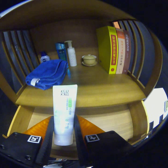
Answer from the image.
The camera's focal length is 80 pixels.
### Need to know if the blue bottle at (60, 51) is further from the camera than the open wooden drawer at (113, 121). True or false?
True

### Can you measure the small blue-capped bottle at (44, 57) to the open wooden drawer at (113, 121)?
55.3 cm

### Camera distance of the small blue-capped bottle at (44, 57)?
40.4 cm

